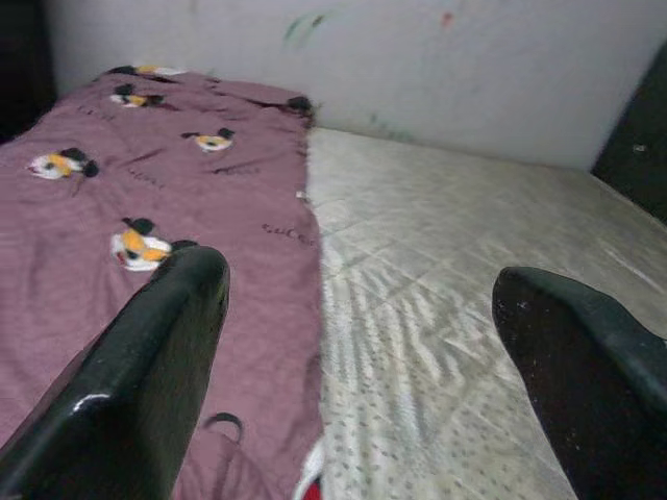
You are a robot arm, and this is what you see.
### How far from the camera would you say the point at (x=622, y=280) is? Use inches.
37.3 in

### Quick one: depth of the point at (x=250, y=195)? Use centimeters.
86.8 cm

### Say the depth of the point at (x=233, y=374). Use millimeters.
500 mm

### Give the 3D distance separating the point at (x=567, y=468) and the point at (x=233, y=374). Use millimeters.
468 mm

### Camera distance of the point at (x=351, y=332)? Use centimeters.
63.2 cm

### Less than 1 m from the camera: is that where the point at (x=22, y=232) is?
yep

